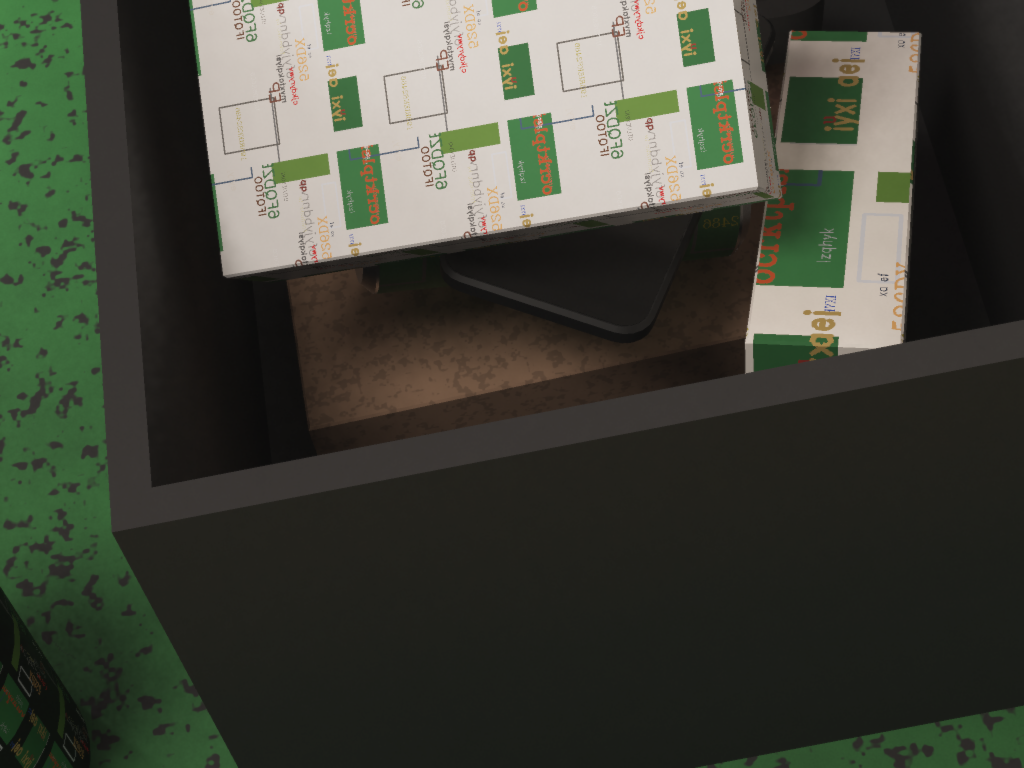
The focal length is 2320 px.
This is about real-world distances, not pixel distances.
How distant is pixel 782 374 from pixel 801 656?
151mm

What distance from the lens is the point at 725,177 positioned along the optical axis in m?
0.680

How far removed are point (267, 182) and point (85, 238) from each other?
0.250 meters

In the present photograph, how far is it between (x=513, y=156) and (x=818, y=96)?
0.143 meters

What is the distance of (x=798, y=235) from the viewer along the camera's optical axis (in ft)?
2.399

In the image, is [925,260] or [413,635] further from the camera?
[925,260]

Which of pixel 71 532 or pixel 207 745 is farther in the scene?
pixel 71 532

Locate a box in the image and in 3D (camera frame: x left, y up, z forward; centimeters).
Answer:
(838, 200), at (-10.5, 5.9, 74.4)

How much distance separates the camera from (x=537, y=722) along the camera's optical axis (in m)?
0.748

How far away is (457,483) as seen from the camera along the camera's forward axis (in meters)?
0.620

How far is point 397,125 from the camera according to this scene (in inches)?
28.02

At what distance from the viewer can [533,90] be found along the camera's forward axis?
27.49 inches

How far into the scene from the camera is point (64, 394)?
2.996 ft

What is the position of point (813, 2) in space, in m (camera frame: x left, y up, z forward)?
(-0.112, 0.141, 0.858)

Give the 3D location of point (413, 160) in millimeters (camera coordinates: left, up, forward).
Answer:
(30, 68, 710)

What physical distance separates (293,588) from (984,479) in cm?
19.9

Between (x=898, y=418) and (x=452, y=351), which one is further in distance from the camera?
(x=452, y=351)

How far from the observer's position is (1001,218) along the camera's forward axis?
817 mm
